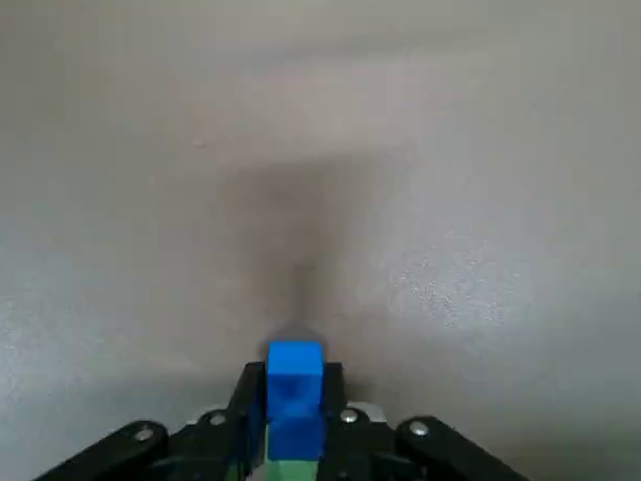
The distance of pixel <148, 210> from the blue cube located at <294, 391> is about 7.8 centimeters.
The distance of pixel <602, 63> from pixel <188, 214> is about 14.9 centimeters.
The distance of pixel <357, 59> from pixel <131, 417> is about 15.7 centimeters.
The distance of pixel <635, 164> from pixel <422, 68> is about 8.8 centimeters.
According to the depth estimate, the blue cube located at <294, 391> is 13.3 centimeters from the camera.
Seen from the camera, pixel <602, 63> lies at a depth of 13.6 centimeters.
